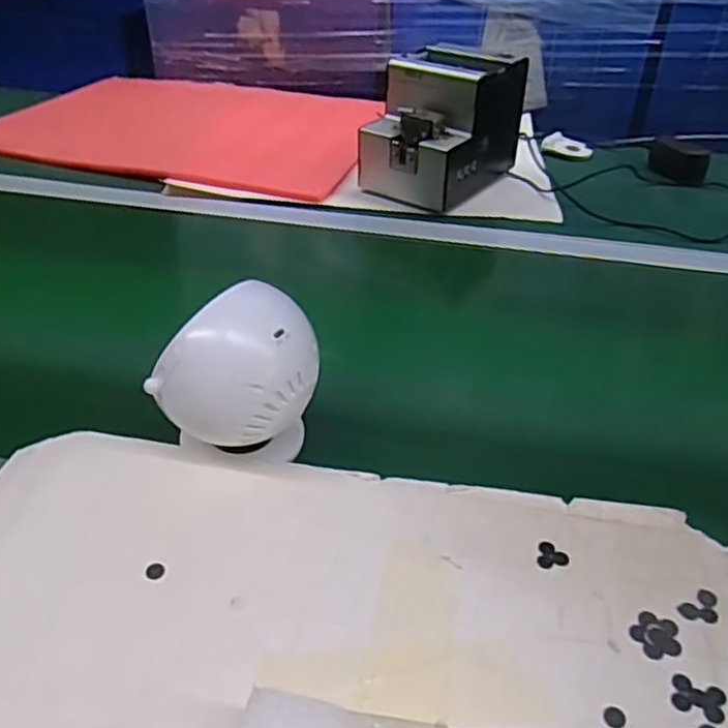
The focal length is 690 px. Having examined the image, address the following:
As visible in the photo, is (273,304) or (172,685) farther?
(273,304)

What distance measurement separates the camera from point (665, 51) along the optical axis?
41.48 inches

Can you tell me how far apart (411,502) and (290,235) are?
919mm

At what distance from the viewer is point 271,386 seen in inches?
16.42

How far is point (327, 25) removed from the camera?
111.2 cm

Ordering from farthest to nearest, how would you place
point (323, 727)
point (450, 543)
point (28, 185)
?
point (28, 185), point (450, 543), point (323, 727)

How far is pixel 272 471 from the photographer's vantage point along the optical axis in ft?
1.546

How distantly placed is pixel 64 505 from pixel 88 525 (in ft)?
0.081

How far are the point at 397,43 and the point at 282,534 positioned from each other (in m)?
0.929

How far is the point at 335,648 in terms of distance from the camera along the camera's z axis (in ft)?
1.206

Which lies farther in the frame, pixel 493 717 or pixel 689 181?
pixel 689 181

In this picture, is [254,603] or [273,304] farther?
[273,304]

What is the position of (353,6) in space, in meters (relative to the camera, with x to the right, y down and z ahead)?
(-0.017, -0.569, 1.094)

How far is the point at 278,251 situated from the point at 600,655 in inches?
40.84

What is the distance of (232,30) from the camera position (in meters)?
1.132

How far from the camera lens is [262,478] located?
0.465m

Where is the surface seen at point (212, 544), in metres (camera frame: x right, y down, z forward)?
(-0.091, 0.109, 0.419)

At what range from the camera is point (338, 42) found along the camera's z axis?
1.128m

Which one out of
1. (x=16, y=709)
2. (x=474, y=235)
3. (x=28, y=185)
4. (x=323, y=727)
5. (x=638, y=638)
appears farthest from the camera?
(x=28, y=185)

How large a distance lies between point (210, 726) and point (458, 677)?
4.89 inches

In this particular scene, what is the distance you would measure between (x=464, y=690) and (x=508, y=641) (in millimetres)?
39

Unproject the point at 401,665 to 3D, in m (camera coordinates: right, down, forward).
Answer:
(0.019, 0.156, 0.361)

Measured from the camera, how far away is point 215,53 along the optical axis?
1.155 meters
